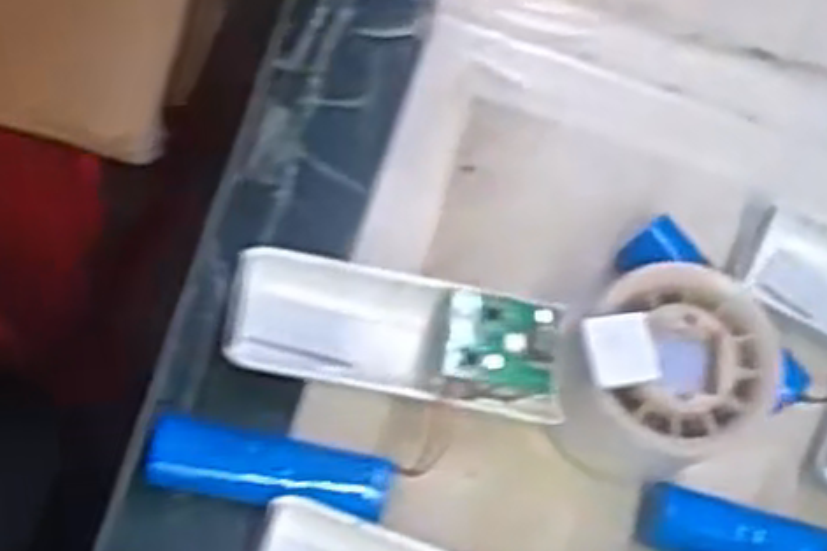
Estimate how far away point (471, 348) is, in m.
0.362
